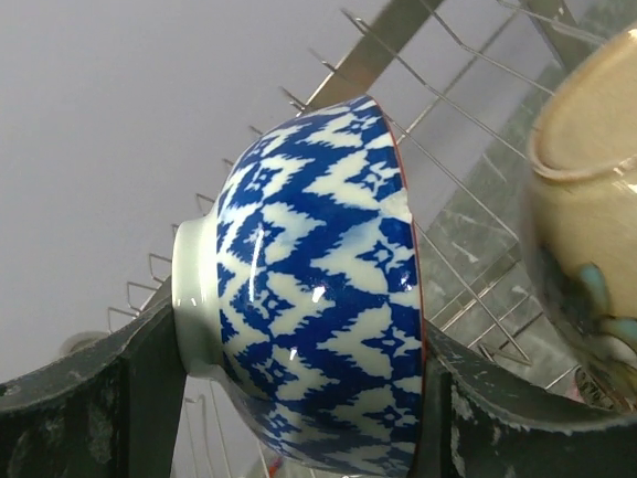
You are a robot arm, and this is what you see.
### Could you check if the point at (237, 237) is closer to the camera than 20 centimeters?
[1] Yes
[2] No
[1] Yes

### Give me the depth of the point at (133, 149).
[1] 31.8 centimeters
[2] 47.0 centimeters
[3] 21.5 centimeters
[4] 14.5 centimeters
[2] 47.0 centimeters

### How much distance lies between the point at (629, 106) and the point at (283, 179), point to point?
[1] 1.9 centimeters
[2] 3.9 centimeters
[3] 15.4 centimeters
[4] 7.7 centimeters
[4] 7.7 centimeters

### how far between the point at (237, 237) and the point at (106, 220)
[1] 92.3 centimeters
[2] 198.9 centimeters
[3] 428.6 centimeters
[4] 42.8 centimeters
[4] 42.8 centimeters

